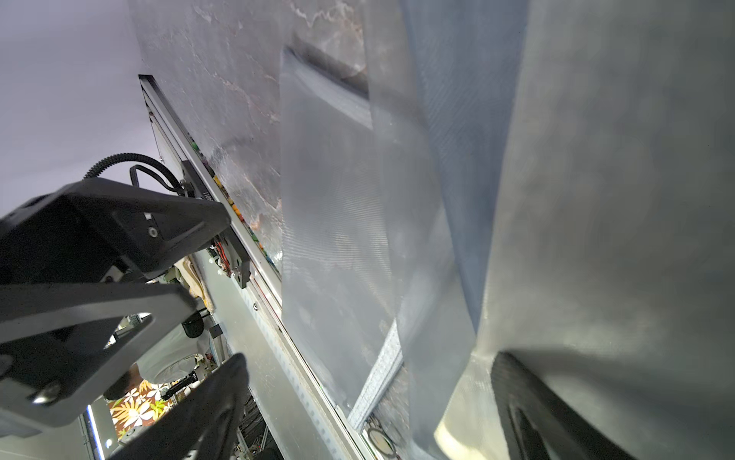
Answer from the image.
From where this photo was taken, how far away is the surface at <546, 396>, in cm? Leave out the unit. 7.5
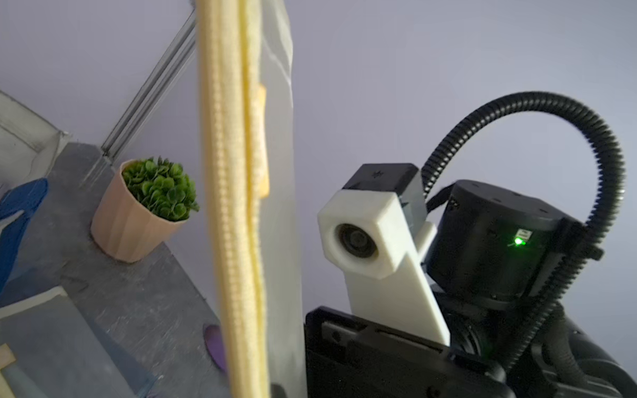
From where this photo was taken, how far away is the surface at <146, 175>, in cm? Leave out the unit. 53.6
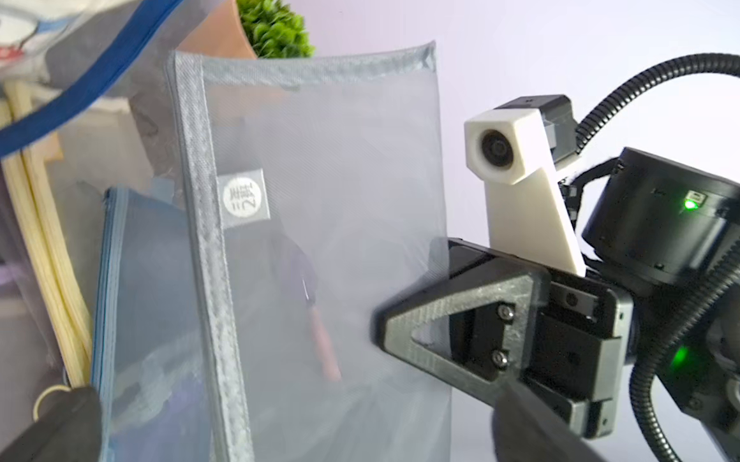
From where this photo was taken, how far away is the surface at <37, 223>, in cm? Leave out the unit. 25.4
